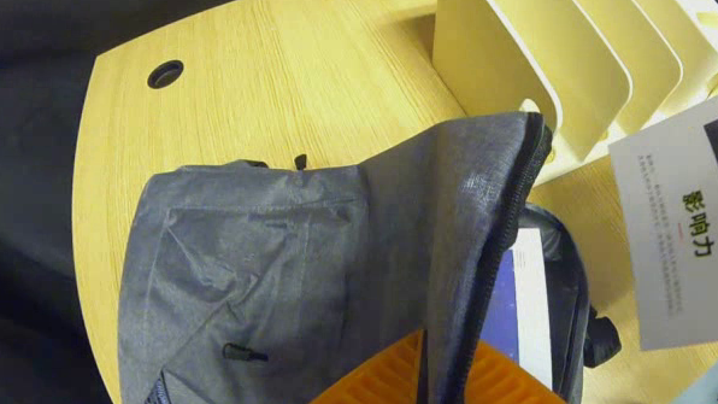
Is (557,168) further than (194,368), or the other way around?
(557,168)

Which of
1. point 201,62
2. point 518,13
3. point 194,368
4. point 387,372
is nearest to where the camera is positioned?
point 387,372

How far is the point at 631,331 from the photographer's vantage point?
0.292 meters

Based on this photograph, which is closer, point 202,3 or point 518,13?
point 518,13

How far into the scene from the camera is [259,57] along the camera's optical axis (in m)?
0.491

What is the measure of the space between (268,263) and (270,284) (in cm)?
1.9

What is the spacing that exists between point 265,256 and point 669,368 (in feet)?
1.360

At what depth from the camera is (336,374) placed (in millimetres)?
271

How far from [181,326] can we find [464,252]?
0.258 m

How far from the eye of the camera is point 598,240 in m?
0.336

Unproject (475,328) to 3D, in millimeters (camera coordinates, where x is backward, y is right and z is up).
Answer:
(-111, 35, -46)

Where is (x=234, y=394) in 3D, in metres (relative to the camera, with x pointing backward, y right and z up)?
(-0.254, -0.104, -0.168)

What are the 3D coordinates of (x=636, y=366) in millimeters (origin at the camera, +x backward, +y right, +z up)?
(-274, 260, -193)

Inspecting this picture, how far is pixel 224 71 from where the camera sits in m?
0.486

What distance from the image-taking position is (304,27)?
50.9cm

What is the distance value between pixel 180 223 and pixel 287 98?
8.74 inches

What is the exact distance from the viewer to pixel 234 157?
419 mm

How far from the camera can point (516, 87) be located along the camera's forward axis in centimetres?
28.9

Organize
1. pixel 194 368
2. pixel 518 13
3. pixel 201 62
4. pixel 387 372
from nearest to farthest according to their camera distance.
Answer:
pixel 387 372
pixel 194 368
pixel 518 13
pixel 201 62

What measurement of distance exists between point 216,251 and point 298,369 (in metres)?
0.126

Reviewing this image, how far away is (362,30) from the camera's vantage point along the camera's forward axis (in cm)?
49.4

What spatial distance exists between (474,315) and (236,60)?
50.9 cm

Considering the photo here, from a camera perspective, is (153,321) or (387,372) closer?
(387,372)
